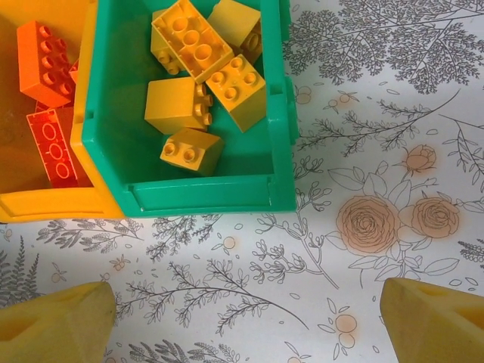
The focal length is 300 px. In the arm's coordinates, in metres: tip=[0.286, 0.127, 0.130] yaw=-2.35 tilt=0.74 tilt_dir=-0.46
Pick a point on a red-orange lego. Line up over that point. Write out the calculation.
Red-orange lego: pixel (46, 81)
Going straight down, the gripper lands at: (293, 274)
Error right in the image ~ -0.176 m
Error up in the image ~ 0.148 m
Image right, in the arm's axes = (cos(yaw), sin(yaw)) = (cos(-2.35), sin(-2.35)) = (-0.703, -0.711)
Image up, in the arm's axes = (-sin(yaw), cos(yaw)) = (0.711, -0.703)
Move = error right * image right + error up * image up = -0.176 * (-0.703, -0.711) + 0.148 * (0.711, -0.703) = (0.229, 0.021) m
Goal = tip + move = (0.286, 0.127) + (0.229, 0.021) = (0.515, 0.148) m
Length of the move = sqrt(0.229**2 + 0.021**2) = 0.230 m
Lined up before moving (within 0.02 m)? 0.230 >= 0.02, so no
